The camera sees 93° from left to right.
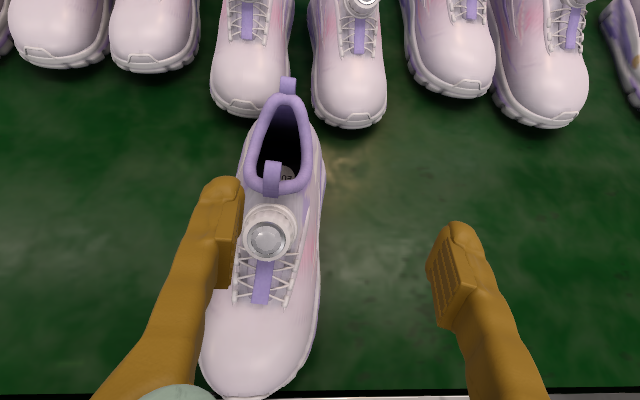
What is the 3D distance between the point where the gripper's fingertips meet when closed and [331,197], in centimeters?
17.2

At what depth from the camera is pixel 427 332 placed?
269 millimetres

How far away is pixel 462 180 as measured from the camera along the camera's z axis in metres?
0.332

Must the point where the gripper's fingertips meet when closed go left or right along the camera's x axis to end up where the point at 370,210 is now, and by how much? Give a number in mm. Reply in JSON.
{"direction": "right", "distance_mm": 42}

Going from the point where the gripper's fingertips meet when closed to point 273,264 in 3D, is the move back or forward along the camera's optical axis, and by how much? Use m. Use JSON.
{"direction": "forward", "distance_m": 0.062}

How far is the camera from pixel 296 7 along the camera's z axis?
1.317 ft

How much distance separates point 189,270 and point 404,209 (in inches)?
10.18

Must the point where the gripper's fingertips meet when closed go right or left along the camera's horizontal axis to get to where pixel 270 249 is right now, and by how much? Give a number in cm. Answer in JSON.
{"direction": "left", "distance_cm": 3.7}

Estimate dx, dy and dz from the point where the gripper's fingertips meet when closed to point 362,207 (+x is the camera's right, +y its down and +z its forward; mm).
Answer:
(34, -5, 171)

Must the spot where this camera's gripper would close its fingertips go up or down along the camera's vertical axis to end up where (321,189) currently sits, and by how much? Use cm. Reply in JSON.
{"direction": "up", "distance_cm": 2.2}

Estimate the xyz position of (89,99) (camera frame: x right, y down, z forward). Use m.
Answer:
(-0.239, -0.104, 0.314)

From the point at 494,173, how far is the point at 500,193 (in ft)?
0.080

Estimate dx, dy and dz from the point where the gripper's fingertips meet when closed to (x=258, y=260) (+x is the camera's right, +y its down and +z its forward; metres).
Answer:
(-0.048, 0.027, 0.061)

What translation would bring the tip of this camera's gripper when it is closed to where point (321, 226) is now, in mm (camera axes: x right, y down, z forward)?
(-7, 13, 158)

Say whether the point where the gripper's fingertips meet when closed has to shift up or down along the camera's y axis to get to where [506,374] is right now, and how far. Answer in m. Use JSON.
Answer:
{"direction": "down", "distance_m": 0.030}

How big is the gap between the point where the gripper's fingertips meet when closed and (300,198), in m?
0.071

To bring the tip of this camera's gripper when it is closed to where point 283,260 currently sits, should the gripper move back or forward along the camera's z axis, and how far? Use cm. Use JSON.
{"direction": "forward", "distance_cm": 6.4}

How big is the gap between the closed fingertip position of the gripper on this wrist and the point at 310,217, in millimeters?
80

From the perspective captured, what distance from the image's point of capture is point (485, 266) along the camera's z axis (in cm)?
11.3

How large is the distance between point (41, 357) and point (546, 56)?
544mm
